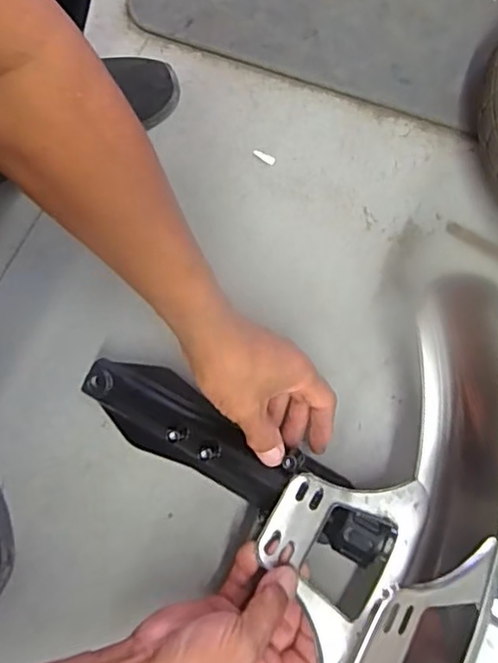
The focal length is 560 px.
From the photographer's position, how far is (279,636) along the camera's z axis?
474 mm

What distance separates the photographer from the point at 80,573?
558 mm

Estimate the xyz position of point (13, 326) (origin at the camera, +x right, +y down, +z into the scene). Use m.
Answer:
(-0.231, -0.014, 0.617)

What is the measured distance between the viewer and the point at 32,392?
1.953 ft

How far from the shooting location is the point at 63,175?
1.080 feet

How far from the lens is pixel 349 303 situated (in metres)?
0.546

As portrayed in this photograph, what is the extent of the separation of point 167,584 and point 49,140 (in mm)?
385

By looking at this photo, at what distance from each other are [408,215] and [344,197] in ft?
0.229

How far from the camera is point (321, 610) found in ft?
1.546

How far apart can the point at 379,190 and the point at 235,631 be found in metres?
0.394

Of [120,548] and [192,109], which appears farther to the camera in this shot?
[192,109]

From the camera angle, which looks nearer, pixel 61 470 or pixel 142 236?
pixel 142 236

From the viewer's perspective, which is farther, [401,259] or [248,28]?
[248,28]

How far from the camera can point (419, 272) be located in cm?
53.3

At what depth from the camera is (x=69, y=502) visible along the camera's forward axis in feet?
1.882

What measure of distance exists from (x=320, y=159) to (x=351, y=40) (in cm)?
15.5

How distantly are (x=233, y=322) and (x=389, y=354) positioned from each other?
18.5 cm

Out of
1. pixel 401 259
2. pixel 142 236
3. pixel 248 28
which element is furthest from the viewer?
pixel 248 28

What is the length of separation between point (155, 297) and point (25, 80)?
16.4 centimetres

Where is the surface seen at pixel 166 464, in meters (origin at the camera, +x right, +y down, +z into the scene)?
(-0.069, 0.112, 0.559)

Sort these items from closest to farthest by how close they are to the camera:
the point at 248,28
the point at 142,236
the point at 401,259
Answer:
the point at 142,236, the point at 401,259, the point at 248,28

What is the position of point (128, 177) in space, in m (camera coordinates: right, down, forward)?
(-0.070, -0.094, 0.336)

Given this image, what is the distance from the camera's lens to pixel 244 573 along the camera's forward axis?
48.3 cm
